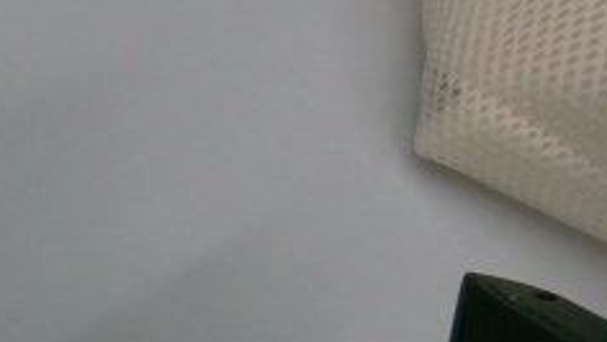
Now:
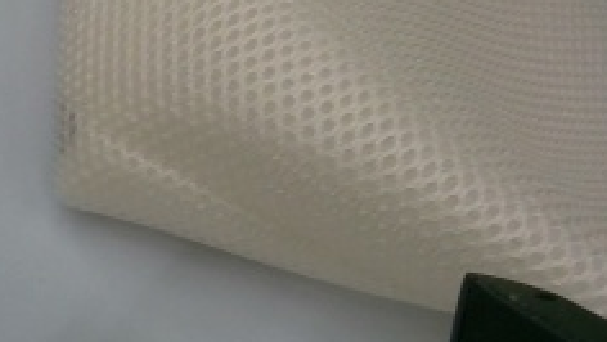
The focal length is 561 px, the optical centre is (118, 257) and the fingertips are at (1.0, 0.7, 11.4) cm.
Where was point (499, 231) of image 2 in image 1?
out of view
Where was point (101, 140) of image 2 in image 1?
[486, 104]
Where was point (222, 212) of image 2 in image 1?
[591, 181]
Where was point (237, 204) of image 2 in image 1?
out of view
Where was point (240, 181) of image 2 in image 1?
out of view
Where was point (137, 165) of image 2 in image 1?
[517, 130]
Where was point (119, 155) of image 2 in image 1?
[502, 120]
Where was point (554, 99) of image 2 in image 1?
out of view
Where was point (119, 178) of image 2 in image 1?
[497, 140]
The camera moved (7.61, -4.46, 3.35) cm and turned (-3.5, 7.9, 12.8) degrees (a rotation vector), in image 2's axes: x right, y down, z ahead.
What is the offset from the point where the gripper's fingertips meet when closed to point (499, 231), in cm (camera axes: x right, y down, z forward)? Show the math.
Same point in image 1: out of view, so can't triangulate
Estimated depth ≈ 12.5 cm
Right of the camera = (x - centre x) * depth / focal length = (499 - 118) * 12.5 / 561 = 8.5 cm
Down from the camera = (y - centre y) * depth / focal length = (231 - 257) * 12.5 / 561 = -0.6 cm
Offset = (right, down, depth) - fingertips = (8.5, -0.6, 12.5) - (1.0, 0.7, 11.4) = (7.5, -1.3, 1.1) cm
If I closed now, would that point be between the fingertips? no
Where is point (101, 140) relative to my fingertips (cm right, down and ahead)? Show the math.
Same point in image 1: (486, 104)
Lens distortion: small
With the camera's turn undone = (486, 104) rotated by (3.5, -7.9, -12.8) degrees = (348, 13)
Shift in x = 348 - 101 = 247 px
Pixels from centre = 348 - 118 = 230 px
Depth = (focal length * move right - pixels from centre * move ahead) / shift = (561 * 7.61 - 230 * 3.35) / 247 = (4269.21 - 770.5) / 247 = 3498.71 / 247 = 14.2 cm
Right of the camera = (x - centre x) * depth / focal length = (101 - 118) * 14.2 / 561 = -0.4 cm
Down from the camera = (y - centre y) * depth / focal length = (140 - 257) * 14.2 / 561 = -3.0 cm
Offset = (right, down, depth) - fingertips = (-0.4, -3.0, 14.2) - (1.0, 0.7, 11.4) = (-1.4, -3.7, 2.8) cm
If I closed now, would that point be between the fingertips? no
